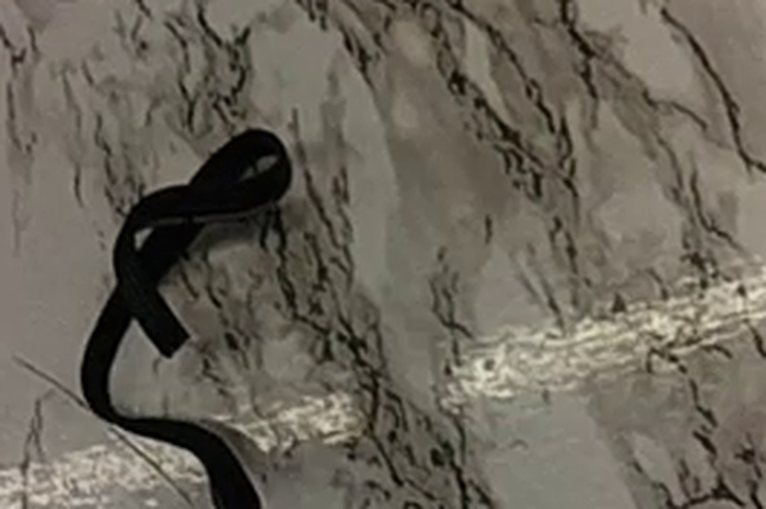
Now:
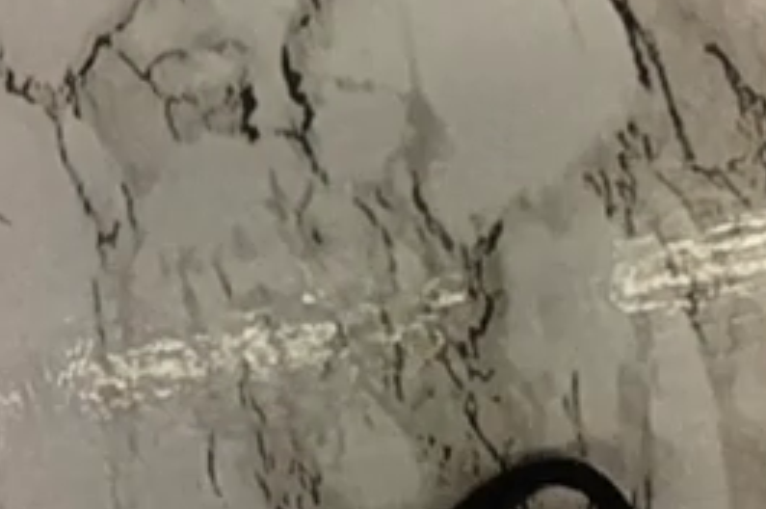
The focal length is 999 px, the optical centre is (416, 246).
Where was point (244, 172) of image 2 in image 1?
[101, 14]
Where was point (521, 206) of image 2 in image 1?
[260, 19]
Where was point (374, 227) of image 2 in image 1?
[176, 36]
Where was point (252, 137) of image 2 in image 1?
out of view
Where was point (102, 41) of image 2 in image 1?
out of view
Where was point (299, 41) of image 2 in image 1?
out of view
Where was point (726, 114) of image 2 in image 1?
out of view
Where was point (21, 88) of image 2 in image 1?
out of view
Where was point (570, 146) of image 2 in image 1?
out of view
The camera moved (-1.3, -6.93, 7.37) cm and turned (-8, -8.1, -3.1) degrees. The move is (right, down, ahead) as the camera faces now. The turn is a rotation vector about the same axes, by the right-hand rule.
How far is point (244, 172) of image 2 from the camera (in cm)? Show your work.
Match in image 1: (101, 14)
Lens distortion: too large to triangulate
Depth ≈ 12.1 cm
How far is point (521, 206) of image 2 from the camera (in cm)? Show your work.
Match in image 1: (260, 19)
Lens distortion: small
With the camera's turn undone = (260, 19) rotated by (8, 8.1, 3.1) degrees = (416, -135)
Shift in y = -135 - 206 = -341 px
Pixels from centre = -135 - 246 = -381 px
Depth = (focal length * move down - pixels from centre * move ahead) / shift = (999 * (-6.93) - (-381) * 7.37) / (-341) = (-6923.07 - (-2807.97)) / (-341) = -4115.1 / (-341) = 12.1 cm
